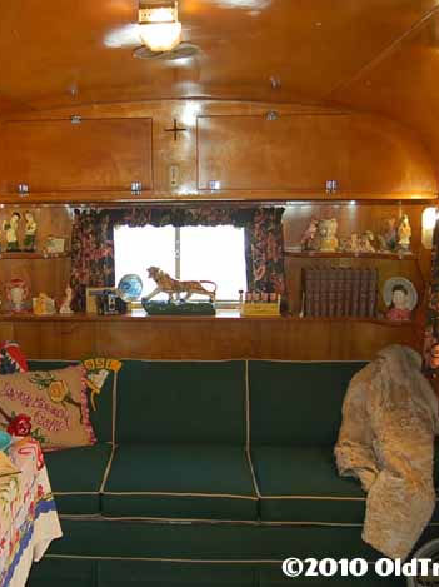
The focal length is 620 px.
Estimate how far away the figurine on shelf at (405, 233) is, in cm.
347.7
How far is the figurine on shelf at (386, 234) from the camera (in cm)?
354.5
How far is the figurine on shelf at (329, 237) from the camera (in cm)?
354.9
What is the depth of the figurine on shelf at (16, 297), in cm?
378.7
